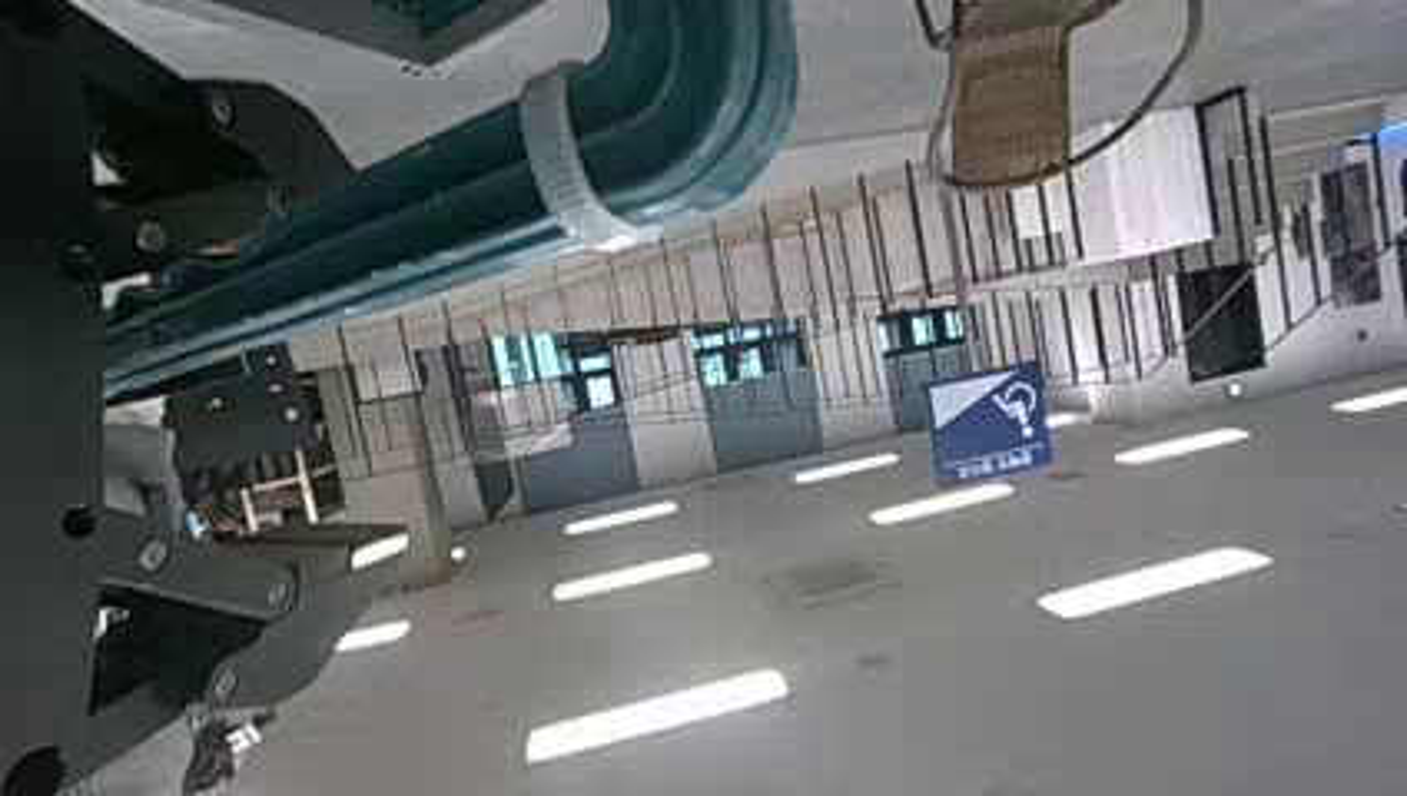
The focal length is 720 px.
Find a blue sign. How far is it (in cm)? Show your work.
Position in the image: (990, 426)
Edge pixels: (978, 372), (999, 477)
Apparent size = √((999 - 978)² + (477 - 372)²) = 107 px
Physical size ≈ 55.8 cm
Distance = focal length × physical size / apparent size = 720 × 55.8 / 107 = 375.5 cm
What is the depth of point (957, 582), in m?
4.26
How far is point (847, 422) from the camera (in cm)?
864.4
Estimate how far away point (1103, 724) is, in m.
2.70
